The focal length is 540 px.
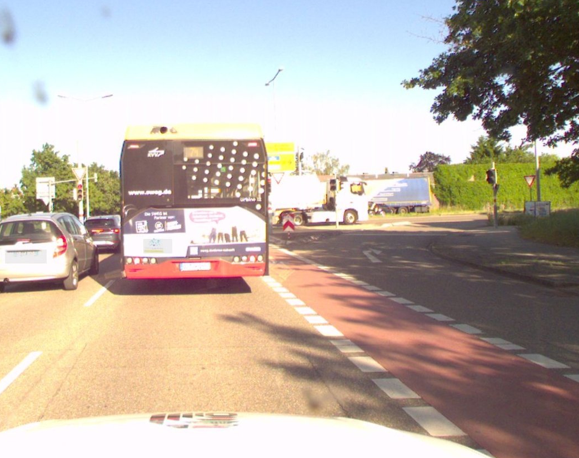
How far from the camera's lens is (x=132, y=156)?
28.6 feet

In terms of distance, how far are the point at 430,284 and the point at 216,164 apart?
4.97m

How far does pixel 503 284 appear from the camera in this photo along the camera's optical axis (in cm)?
1141

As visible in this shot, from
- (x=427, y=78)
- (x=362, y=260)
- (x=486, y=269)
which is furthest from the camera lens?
(x=362, y=260)

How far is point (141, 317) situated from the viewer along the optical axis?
24.4 feet

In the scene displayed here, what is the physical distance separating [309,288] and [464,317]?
3136 millimetres

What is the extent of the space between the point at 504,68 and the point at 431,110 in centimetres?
243

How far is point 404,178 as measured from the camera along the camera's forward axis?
188 feet

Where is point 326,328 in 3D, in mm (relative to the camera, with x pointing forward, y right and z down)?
(7166, 400, 1256)

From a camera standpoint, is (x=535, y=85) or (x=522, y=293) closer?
(x=522, y=293)

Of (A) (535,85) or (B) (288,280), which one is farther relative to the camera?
(A) (535,85)

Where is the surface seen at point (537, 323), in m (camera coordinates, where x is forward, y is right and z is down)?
(7.75, 3.06, 1.19)

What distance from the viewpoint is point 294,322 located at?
7.46 metres

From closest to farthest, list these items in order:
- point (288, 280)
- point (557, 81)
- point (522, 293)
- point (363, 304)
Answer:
1. point (363, 304)
2. point (522, 293)
3. point (288, 280)
4. point (557, 81)

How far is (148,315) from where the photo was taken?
7648 mm

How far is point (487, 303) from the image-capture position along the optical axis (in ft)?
30.5

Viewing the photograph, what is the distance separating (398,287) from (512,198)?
6397 centimetres

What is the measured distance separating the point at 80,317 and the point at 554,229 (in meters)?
16.0

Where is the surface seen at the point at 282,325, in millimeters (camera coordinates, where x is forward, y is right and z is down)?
(7216, -153, 1243)

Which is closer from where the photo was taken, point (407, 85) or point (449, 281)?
point (449, 281)

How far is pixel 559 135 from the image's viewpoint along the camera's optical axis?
17.5 m

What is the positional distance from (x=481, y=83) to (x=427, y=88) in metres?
1.84

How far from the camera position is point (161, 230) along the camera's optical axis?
8930 millimetres
